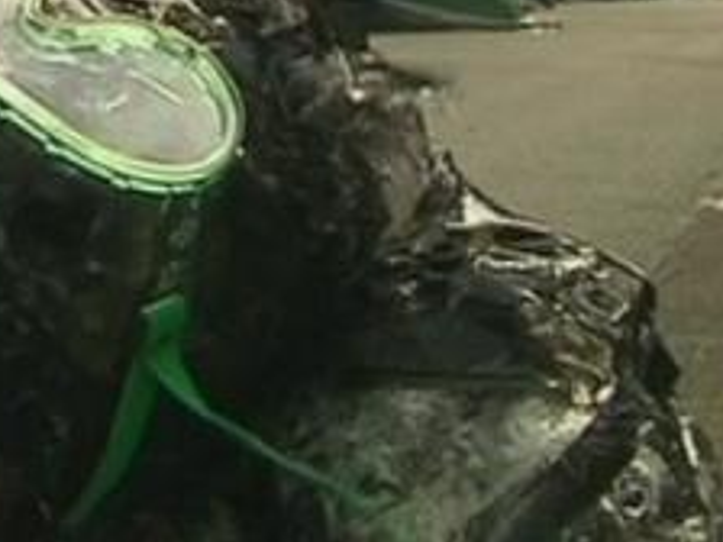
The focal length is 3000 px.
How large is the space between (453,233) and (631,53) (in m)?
17.1

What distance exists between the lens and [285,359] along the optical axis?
2.13m

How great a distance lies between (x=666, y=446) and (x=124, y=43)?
475mm

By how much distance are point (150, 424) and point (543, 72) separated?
15700 mm

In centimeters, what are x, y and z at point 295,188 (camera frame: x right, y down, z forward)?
(-5, -6, 209)

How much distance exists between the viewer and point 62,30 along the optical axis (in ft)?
6.48

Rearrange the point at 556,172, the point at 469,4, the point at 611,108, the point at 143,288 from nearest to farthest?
the point at 143,288
the point at 556,172
the point at 611,108
the point at 469,4

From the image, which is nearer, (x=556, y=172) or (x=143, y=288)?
(x=143, y=288)

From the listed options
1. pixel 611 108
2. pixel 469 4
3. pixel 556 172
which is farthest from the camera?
pixel 469 4

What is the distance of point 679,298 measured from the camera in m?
8.35

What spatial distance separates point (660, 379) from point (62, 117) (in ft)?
1.91

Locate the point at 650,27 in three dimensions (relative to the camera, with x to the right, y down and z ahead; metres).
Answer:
(2.14, -1.81, 22.45)

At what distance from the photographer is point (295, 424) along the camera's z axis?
2.11 m

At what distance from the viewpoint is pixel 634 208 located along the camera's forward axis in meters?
10.6

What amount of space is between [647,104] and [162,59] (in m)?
13.3

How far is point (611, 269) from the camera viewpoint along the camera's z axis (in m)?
2.30

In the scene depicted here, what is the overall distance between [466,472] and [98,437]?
25cm

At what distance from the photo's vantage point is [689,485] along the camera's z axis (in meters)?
2.10

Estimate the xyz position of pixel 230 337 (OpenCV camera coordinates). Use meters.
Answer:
(-0.09, 0.05, 2.06)

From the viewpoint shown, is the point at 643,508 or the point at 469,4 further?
the point at 469,4

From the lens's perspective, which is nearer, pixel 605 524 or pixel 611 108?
pixel 605 524

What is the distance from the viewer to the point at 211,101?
1.97 m

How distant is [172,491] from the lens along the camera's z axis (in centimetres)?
214
